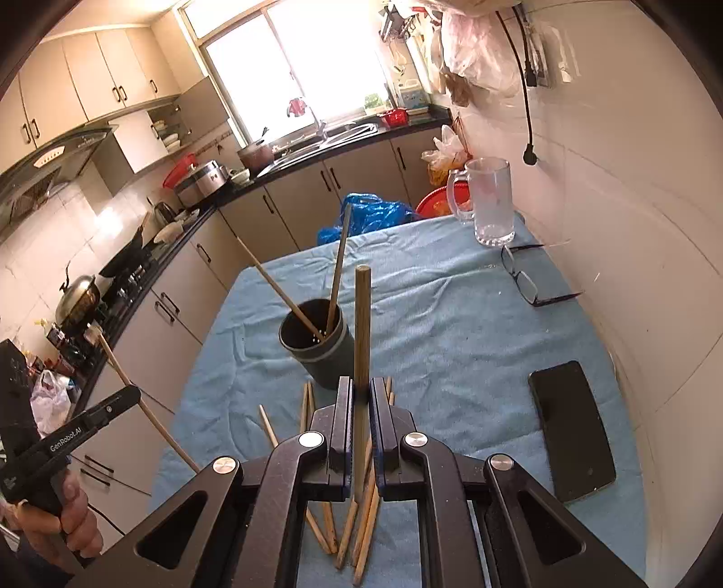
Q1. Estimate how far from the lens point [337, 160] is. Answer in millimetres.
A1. About 1292 millimetres.

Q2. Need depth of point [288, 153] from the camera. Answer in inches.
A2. About 65.7 inches.

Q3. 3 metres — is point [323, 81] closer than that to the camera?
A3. Yes.

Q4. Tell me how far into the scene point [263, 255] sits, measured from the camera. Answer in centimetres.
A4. About 174.5 centimetres.

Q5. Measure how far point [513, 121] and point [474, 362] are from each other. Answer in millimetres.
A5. About 658 millimetres.

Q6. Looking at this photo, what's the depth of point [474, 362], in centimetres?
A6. About 32.5 centimetres.

